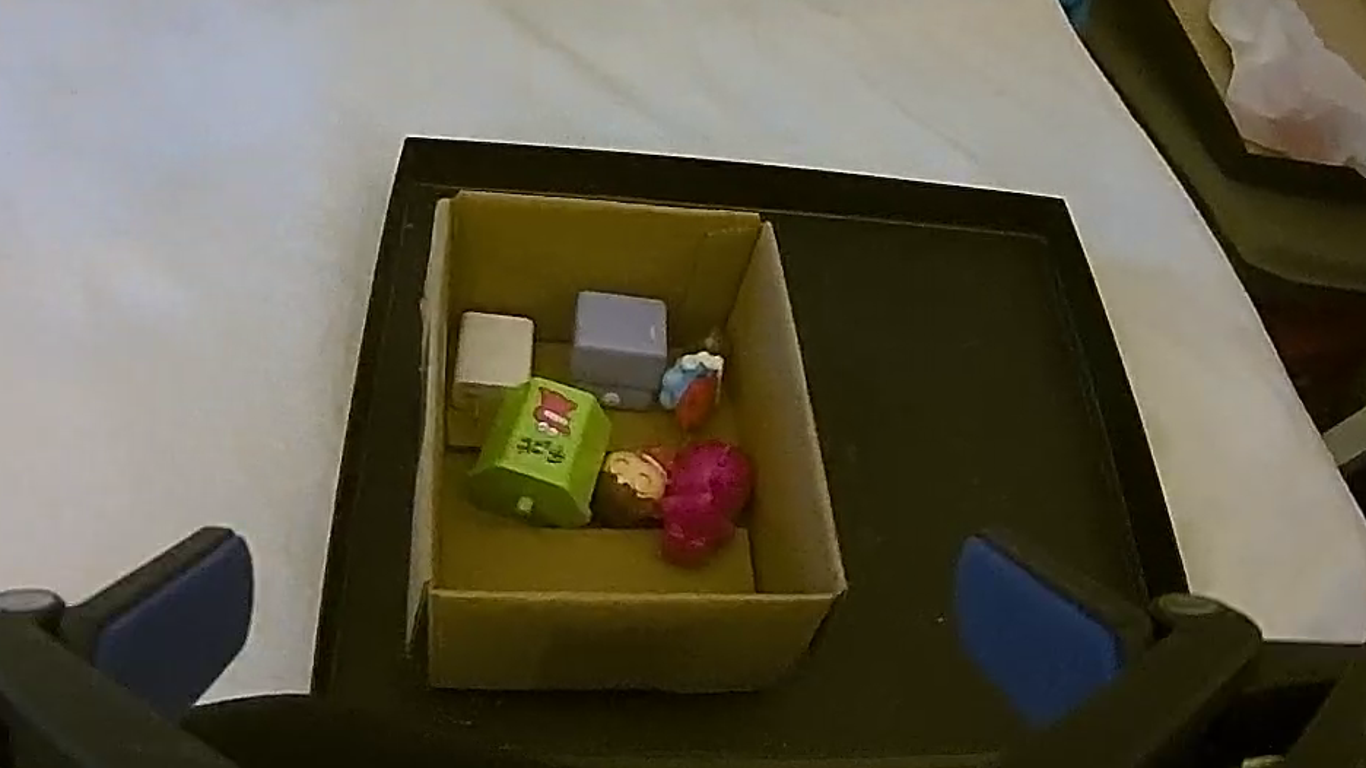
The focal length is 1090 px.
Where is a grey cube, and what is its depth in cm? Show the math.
Pixel: (622, 336)
Edges: (615, 406), (625, 295)
Apparent size = sqrt((625 - 615)^2 + (406 - 295)^2) = 111 px
True size: about 5.3 cm
Distance from the camera = focal length * true size / apparent size = 1090 * 5.3 / 111 = 52.0 cm
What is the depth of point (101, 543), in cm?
44.6
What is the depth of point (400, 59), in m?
0.734
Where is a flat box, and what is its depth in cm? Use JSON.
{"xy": [1185, 28], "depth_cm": 85.1}
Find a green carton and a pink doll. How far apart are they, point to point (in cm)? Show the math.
Green carton: pixel (542, 453), depth: about 45.4 cm
Pink doll: pixel (688, 492), depth: about 47.1 cm
Offset across the image: about 6.6 cm
Depth offset = 47.1 - 45.4 = 1.7 cm
Total distance = sqrt(offset across the image^2 + depth offset^2) = sqrt(6.6^2 + 1.7^2) = 6.8 cm
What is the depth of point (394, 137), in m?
0.673
